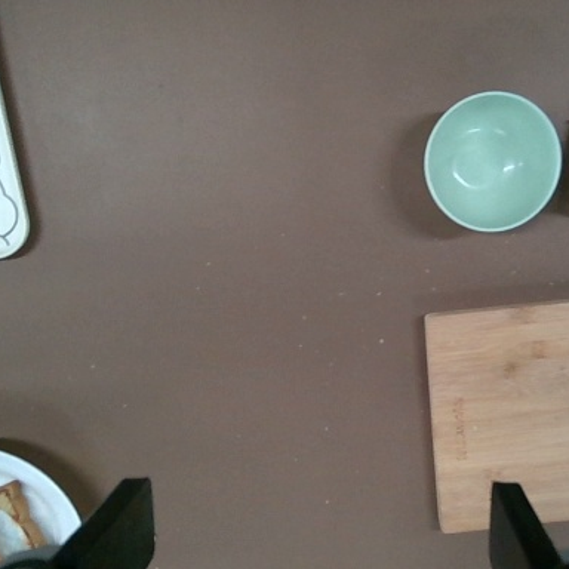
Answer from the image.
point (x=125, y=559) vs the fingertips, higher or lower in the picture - lower
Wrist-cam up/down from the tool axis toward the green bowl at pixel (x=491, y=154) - up
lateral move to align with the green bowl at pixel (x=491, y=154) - right 13.2 cm
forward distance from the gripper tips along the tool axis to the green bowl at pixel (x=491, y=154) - 38.6 cm
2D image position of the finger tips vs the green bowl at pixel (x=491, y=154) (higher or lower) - lower
